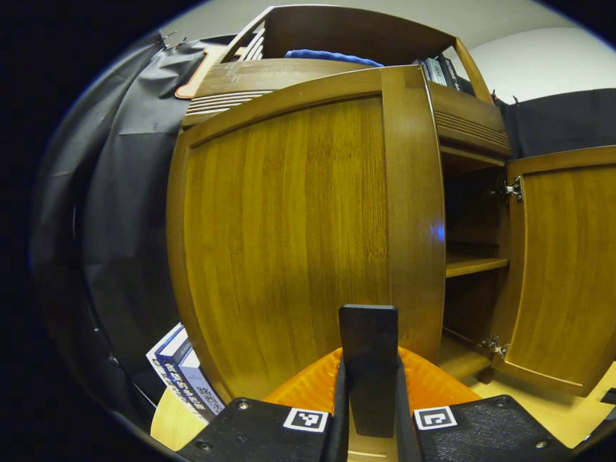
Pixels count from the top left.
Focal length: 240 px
Prompt: Measure the bare inner shelf at x=475, y=264 to the spot at x=422, y=237, straight line. Measure in centimetres.
Response: Looks like 30.2 centimetres.

Prompt: Can you tell how far the bare inner shelf at x=475, y=264 is from the camera in centimetres?
Response: About 31.8 centimetres from the camera.

Prompt: Depth to the spot at x=501, y=157, please. Measure in centimetres.
Response: Its depth is about 29.5 centimetres.

Prompt: Can you tell how far the spot at x=481, y=103 is from the camera in centimetres?
Response: 28.8 centimetres.

Prompt: Need the farther of the spot at x=370, y=333 and the spot at x=422, y=237 from the camera.
Response: It would be the spot at x=422, y=237.

Prompt: Checking: how far is the spot at x=301, y=77 from my camera right now in centimetres?
Response: The camera is 25.5 centimetres from the spot at x=301, y=77.

